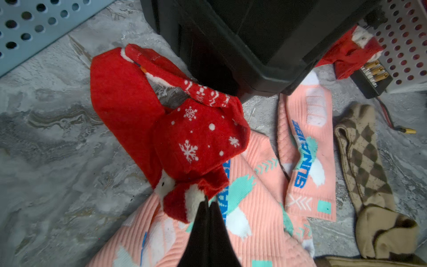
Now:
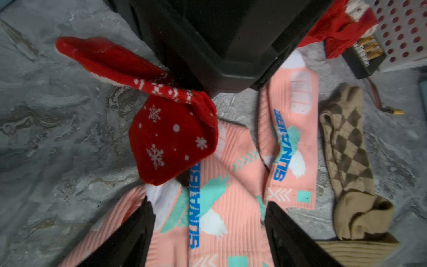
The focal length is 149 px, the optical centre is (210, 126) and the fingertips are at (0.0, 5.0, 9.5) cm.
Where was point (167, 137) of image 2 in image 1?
[201, 134]
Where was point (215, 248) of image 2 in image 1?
[239, 250]
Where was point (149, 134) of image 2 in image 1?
[184, 130]
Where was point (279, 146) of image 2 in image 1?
[299, 153]
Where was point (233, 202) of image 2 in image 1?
[258, 203]
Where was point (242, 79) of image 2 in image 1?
[279, 82]
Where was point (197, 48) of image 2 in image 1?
[245, 57]
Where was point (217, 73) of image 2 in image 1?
[260, 76]
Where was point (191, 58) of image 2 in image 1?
[236, 65]
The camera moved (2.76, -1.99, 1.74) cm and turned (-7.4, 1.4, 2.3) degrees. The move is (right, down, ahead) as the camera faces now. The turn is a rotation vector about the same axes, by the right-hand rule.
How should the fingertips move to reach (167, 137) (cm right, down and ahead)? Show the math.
Match in image 1: (201, 134)
Lens distortion: small
Without the rotation = (201, 134) rotated by (7.4, -1.4, -2.3) degrees = (197, 115)
Shift in x = 197 - 167 = 30 px
Pixels from centre = 197 - 210 = -13 px
Depth = (focal length * move right - pixels from centre * move ahead) / shift = (149 * 2.76 - (-13) * 1.74) / 30 = (411.24 - (-22.62)) / 30 = 433.86 / 30 = 14.5 cm
Right of the camera = (x - centre x) * depth / focal length = (167 - 210) * 14.5 / 149 = -4.2 cm
Down from the camera = (y - centre y) * depth / focal length = (137 - 126) * 14.5 / 149 = 1.1 cm
Offset = (right, down, depth) - fingertips = (-4.2, 1.1, 14.5) - (0.0, 5.0, 9.5) = (-4.2, -3.9, 5.0) cm
Between the fingers? no
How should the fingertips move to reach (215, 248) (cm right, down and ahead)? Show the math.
Match in image 1: (239, 250)
Lens distortion: small
Without the rotation = (239, 250) rotated by (7.4, -1.4, -2.3) degrees = (237, 219)
Shift in y = 219 - 248 = -29 px
Pixels from centre = 219 - 126 = 93 px
Depth = (focal length * move down - pixels from centre * move ahead) / shift = (149 * (-1.99) - 93 * 1.74) / (-29) = (-296.51 - 161.82) / (-29) = -458.33 / (-29) = 15.8 cm
Right of the camera: about 0.5 cm
Down from the camera: about 12.1 cm
Offset = (right, down, depth) - fingertips = (0.5, 12.1, 15.8) - (0.0, 5.0, 9.5) = (0.5, 7.1, 6.3) cm
Between the fingers? no
